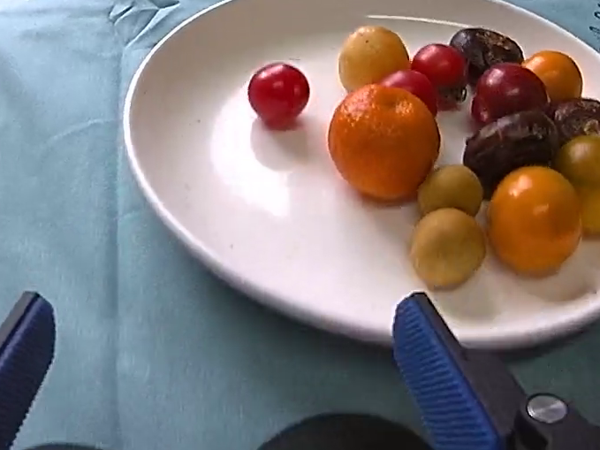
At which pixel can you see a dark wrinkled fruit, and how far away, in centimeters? <512, 151>, 18.5 centimetres
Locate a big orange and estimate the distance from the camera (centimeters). <383, 142>, 19.7 centimetres
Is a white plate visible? yes
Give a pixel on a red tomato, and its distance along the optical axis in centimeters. <277, 94>, 24.7 centimetres
